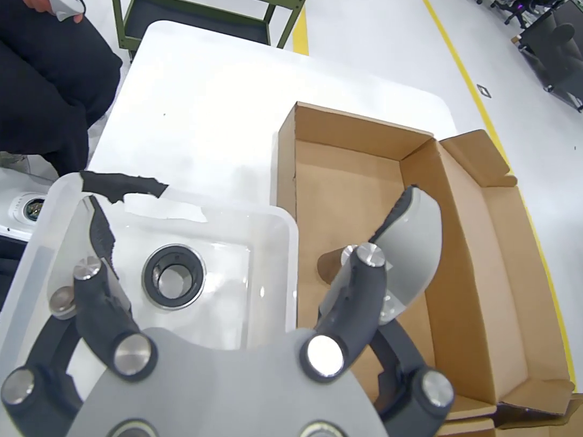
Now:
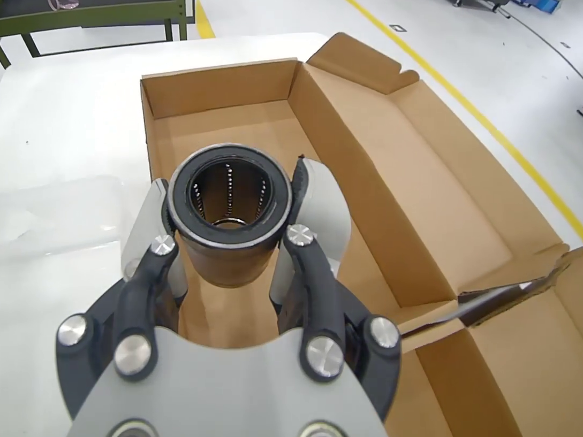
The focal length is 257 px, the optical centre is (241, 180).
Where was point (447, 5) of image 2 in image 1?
[538, 86]
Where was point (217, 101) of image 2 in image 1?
[342, 141]
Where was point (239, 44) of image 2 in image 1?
[366, 82]
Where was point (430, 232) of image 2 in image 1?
[495, 346]
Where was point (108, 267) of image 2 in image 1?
[220, 265]
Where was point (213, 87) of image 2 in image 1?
[347, 131]
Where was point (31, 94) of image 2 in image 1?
[173, 63]
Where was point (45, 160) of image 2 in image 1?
[179, 139]
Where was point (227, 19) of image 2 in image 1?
[323, 17]
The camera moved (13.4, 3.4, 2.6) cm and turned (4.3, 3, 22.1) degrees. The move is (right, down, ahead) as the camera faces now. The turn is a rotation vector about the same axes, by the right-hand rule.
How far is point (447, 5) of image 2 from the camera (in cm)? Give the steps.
In image 1: (538, 86)
Lens distortion: too large to triangulate
Depth by eye ≈ 220.1 cm
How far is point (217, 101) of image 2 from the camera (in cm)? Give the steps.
In image 1: (342, 141)
Lens distortion: small
Corrected for the turn = (342, 141) rotated by (-4.3, -3, -22.1) degrees = (308, 129)
Disparity in x = 308 - 217 = 91 px
Pixels from centre = 308 - 241 = 67 px
Depth = (focal length × move right - pixels from centre × move ahead) / disparity = (257 × 13.4 - 67 × 2.6) / 91 = (3443.8 - 174.2) / 91 = 3269.6 / 91 = 35.9 cm
